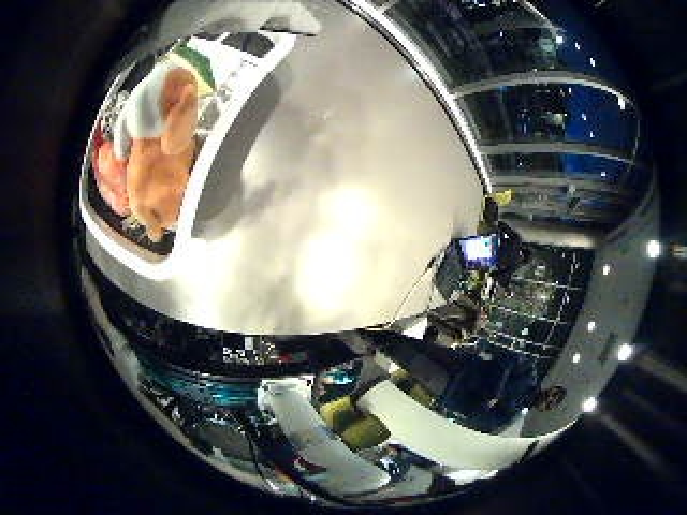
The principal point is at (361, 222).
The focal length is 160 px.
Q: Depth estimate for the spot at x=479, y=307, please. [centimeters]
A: 125.7 centimeters.
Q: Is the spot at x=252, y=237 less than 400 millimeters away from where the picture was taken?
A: Yes.
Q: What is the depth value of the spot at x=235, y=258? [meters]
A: 0.234 meters.
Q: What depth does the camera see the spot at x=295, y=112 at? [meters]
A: 0.274 meters.
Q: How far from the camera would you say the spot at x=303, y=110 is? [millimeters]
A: 284 millimeters.
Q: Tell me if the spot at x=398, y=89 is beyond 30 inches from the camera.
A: No.
